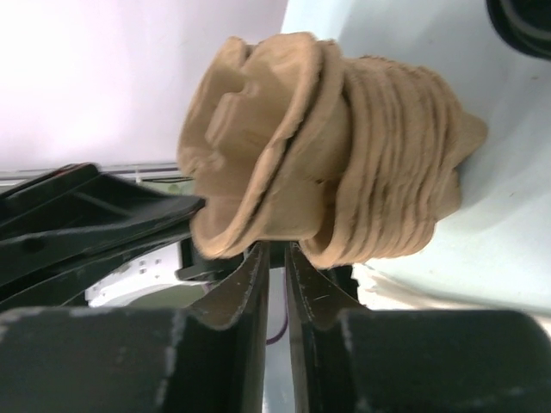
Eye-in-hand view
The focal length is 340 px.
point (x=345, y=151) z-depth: 14.2 cm
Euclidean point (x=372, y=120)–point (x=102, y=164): 67.3 cm
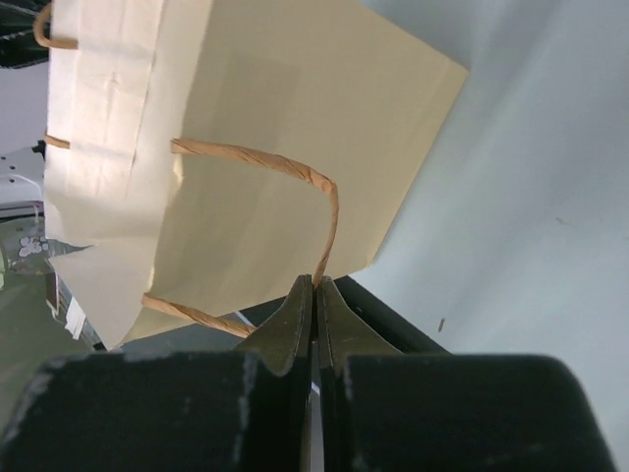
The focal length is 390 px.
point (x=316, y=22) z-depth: 18.2 cm
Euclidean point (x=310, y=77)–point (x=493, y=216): 22.2 cm
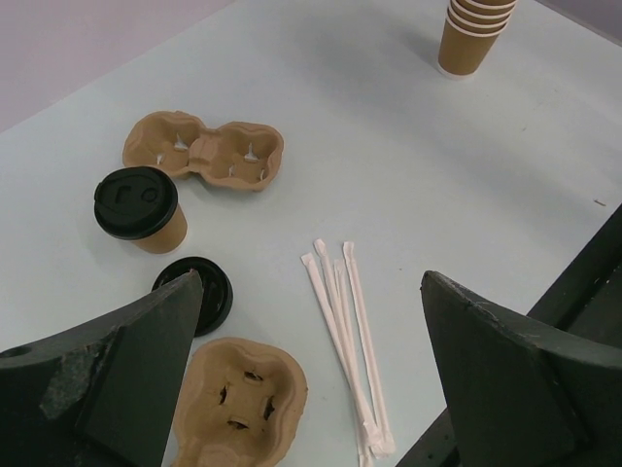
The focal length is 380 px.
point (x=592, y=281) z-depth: 46.9 cm
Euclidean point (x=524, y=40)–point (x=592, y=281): 42.9 cm
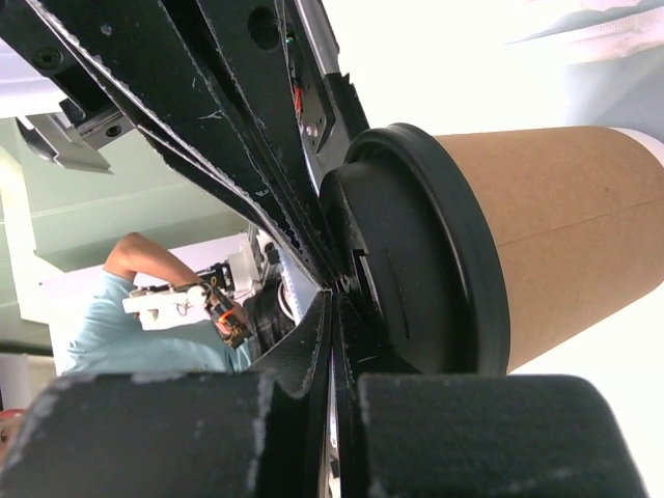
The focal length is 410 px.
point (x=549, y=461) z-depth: 2.9 cm
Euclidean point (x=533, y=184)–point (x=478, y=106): 12.0 cm
